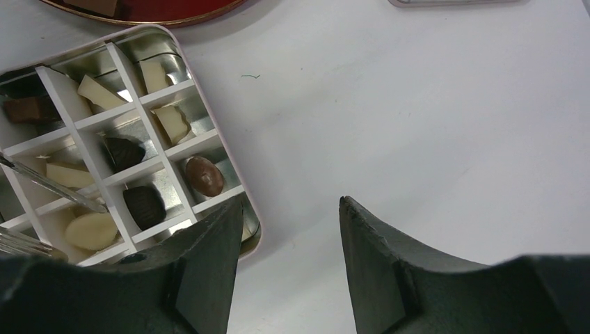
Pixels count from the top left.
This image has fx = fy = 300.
- If this image were split down the middle into two tiles, which tile would lack the part of the red plate at pixel x=172, y=13, left or right? Answer in JSON.
- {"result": "right"}
- If you stood in front of the camera looking at it, would the red plate at pixel x=172, y=13 be on your right? Answer in JSON.
- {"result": "yes"}
